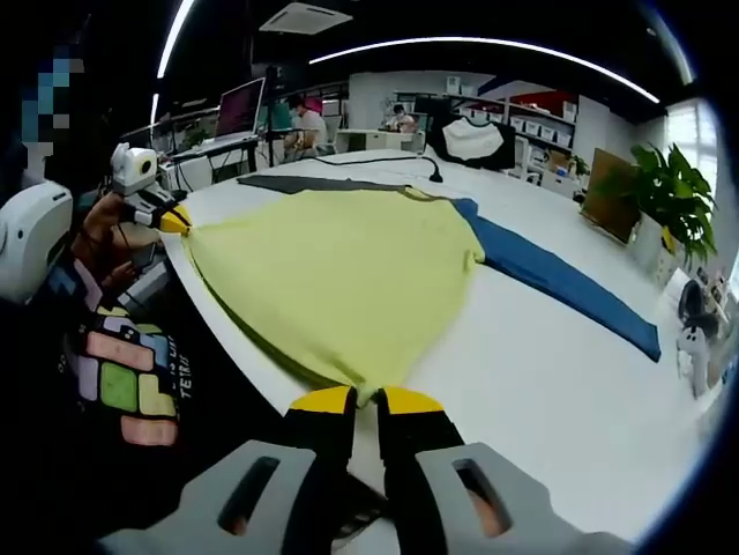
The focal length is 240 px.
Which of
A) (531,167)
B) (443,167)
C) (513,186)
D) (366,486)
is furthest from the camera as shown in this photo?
(531,167)

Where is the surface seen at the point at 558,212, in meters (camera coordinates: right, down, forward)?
(0.554, -0.186, 0.526)

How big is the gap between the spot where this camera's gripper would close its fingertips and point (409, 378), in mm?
29

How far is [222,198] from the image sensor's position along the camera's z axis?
1.547 feet

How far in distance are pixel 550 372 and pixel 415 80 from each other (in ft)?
21.061

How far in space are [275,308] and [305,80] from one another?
2.509 meters

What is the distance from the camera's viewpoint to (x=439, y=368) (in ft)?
0.505

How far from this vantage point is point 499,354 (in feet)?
0.529

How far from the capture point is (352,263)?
0.251m

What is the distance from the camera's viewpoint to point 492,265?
0.871 ft

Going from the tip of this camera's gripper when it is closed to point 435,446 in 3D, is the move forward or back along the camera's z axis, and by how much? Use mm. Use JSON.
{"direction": "back", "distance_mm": 68}

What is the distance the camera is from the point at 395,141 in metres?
3.352

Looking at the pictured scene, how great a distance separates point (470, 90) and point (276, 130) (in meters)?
4.531

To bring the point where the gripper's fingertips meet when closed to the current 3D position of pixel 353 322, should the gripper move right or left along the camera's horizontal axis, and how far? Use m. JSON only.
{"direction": "left", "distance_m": 0.021}

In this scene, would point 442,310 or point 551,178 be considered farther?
point 551,178

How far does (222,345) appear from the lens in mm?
159

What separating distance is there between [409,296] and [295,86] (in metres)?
2.389

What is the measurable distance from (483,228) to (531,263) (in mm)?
99

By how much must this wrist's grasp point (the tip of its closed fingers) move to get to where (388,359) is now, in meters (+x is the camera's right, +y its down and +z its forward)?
(0.003, -0.002, 0.024)

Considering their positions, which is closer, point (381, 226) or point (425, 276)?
point (425, 276)

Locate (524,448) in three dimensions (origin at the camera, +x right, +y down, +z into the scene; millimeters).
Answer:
(98, 106, 98)

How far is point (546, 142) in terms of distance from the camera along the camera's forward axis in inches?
122.04

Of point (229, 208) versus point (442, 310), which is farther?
point (229, 208)

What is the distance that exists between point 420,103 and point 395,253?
13.573ft

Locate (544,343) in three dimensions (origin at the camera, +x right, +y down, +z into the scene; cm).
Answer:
(15.6, 5.9, 16.6)

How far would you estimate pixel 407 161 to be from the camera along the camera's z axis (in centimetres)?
86.1

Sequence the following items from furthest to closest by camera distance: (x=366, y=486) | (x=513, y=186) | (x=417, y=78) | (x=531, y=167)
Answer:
1. (x=417, y=78)
2. (x=531, y=167)
3. (x=513, y=186)
4. (x=366, y=486)
